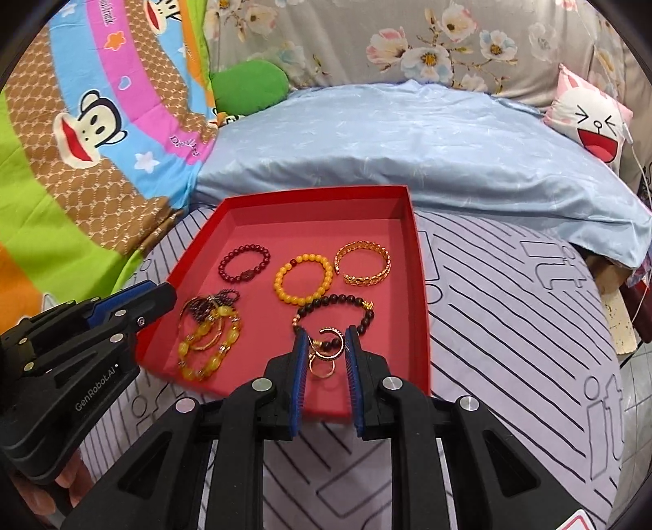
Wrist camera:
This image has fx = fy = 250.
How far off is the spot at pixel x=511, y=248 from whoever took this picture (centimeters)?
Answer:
24.4 centimeters
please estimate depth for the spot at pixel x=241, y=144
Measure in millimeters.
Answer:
522 millimeters
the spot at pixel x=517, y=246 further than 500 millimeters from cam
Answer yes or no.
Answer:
no
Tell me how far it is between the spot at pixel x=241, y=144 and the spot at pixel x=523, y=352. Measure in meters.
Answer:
0.643 meters
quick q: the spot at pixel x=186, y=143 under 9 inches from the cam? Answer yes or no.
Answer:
no
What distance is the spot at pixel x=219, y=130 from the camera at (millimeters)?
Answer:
717 millimeters
